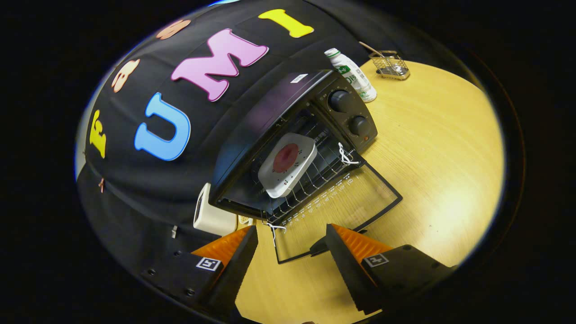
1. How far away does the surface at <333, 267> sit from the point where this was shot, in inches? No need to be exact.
8
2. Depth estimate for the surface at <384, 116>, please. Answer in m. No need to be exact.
0.29
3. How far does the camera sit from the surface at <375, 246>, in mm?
87
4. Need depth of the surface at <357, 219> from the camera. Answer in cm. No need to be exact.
24
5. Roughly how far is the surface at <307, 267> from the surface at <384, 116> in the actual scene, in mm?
433
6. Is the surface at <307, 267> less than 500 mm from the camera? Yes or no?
yes
